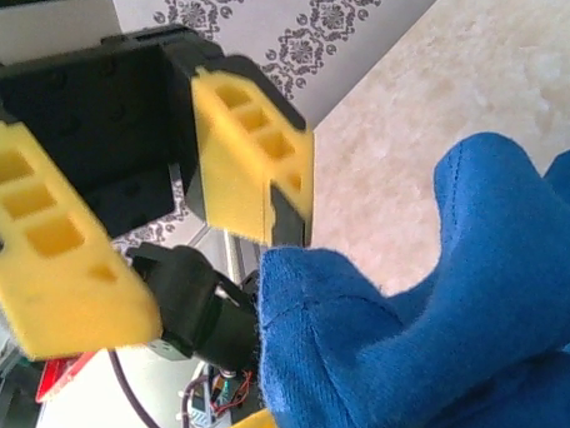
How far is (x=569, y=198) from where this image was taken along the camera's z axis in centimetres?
29.9

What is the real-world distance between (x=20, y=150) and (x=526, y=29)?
1.513 ft

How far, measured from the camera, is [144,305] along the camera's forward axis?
11.3 centimetres

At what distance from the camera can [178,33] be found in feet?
0.601

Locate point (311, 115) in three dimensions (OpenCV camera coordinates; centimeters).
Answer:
(3.9, -14.0, 71.9)

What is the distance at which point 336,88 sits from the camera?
2.310 ft

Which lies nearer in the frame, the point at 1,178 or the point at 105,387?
the point at 1,178

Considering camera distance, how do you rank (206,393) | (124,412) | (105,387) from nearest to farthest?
(206,393)
(124,412)
(105,387)

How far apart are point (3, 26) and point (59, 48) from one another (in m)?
0.017

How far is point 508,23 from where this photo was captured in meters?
0.481

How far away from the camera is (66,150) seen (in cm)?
16.6

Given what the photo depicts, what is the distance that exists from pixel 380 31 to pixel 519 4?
8.61 inches

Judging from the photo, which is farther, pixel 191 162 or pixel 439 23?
pixel 439 23

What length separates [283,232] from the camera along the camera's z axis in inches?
5.92

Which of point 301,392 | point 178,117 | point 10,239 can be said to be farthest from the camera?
point 178,117

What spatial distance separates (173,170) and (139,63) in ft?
0.193

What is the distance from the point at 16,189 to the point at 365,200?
0.403 meters

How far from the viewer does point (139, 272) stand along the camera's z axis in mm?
426

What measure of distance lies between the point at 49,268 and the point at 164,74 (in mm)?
88

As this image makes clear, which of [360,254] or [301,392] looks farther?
[360,254]

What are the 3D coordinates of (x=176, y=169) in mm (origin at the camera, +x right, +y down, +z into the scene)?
(-46, -19, 214)

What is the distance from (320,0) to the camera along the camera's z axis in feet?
2.112

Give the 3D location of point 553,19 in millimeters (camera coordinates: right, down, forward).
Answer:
(238, -172, 433)
